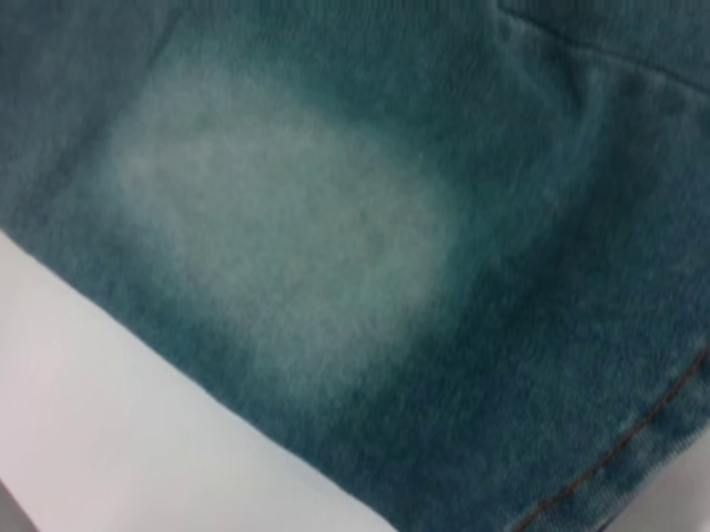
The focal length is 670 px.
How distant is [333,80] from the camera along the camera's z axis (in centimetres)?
25.0

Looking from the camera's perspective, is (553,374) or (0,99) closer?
(553,374)

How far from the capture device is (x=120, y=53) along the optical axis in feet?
1.003

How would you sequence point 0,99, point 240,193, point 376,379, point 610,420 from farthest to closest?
point 0,99, point 240,193, point 376,379, point 610,420

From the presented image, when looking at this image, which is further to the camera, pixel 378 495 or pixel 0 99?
pixel 0 99

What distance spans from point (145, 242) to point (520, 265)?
15.9cm

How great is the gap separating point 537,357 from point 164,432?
0.147 metres

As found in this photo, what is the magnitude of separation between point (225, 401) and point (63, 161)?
5.72 inches

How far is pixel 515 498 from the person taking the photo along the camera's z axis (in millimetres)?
201

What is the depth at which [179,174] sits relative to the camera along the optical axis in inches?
11.06

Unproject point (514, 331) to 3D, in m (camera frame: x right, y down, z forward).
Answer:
(0.047, 0.020, 0.209)

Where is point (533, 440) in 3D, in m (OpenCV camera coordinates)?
(0.051, 0.051, 0.200)

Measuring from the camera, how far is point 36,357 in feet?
1.000

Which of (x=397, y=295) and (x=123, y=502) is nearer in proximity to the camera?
(x=397, y=295)

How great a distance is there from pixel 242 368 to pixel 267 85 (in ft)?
0.361

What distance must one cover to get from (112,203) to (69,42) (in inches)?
3.50

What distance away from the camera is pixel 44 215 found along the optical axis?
0.314 metres

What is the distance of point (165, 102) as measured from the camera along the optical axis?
0.950 ft

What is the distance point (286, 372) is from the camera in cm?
24.1

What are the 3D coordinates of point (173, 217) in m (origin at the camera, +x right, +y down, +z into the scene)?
(-0.078, -0.021, 0.278)

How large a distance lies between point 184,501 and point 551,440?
139mm

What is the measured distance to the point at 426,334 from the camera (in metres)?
0.219

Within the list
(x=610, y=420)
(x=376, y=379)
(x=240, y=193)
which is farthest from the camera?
(x=240, y=193)
